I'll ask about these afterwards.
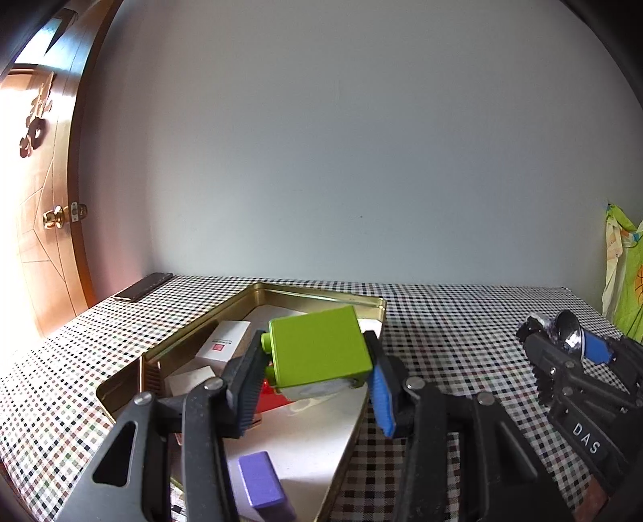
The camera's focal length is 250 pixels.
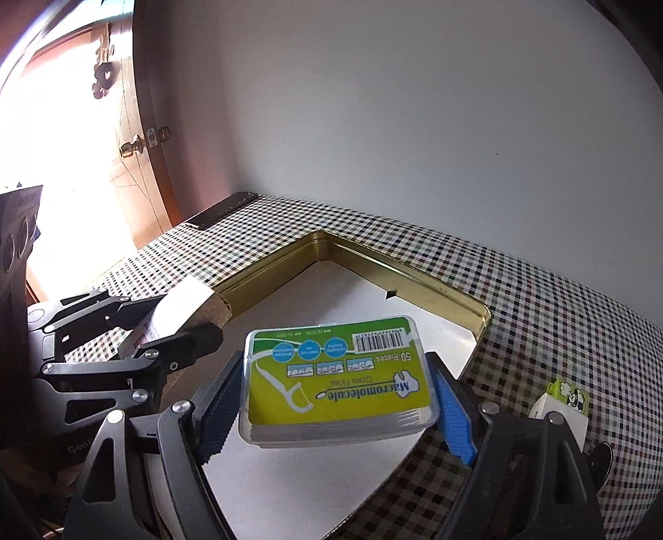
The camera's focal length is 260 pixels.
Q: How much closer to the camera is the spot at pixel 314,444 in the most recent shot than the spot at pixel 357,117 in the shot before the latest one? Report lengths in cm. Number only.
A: 33.2
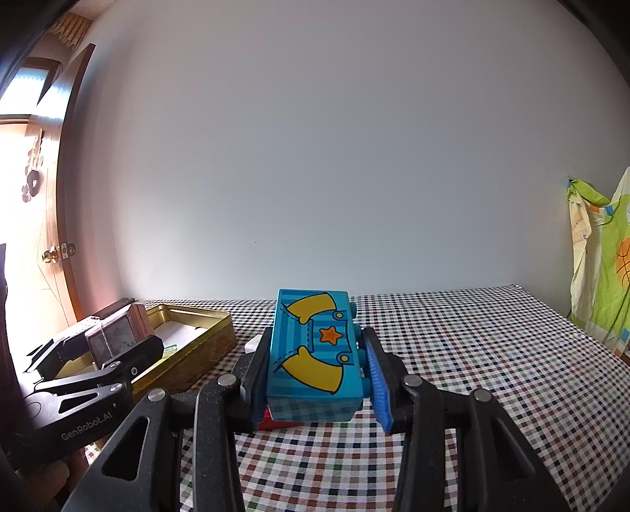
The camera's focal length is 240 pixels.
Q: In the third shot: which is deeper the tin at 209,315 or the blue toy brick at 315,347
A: tin
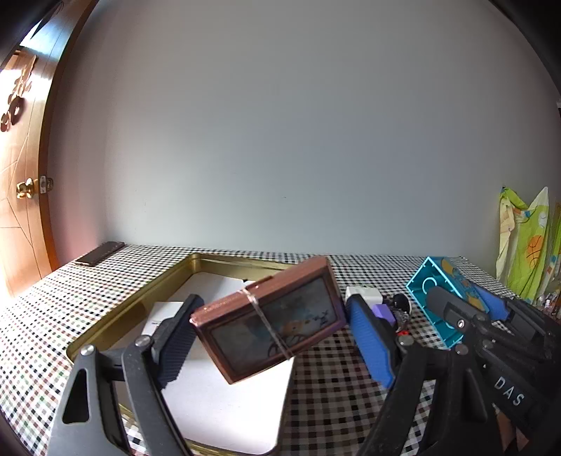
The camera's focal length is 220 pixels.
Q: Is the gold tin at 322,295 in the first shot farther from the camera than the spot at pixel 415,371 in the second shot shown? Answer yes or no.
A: yes
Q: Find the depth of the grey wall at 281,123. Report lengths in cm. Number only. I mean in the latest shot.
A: 43.3
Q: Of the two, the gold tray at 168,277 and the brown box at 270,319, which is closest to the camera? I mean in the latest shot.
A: brown box
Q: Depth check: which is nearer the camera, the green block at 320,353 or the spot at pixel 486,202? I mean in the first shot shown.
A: green block at 320,353
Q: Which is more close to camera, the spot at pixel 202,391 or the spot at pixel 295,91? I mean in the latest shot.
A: spot at pixel 202,391
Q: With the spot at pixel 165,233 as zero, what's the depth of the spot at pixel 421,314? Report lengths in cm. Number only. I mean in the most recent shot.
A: -23.6
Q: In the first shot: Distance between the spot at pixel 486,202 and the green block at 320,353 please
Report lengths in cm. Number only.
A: 52.5
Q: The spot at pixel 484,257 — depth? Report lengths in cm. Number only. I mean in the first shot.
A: 46.2
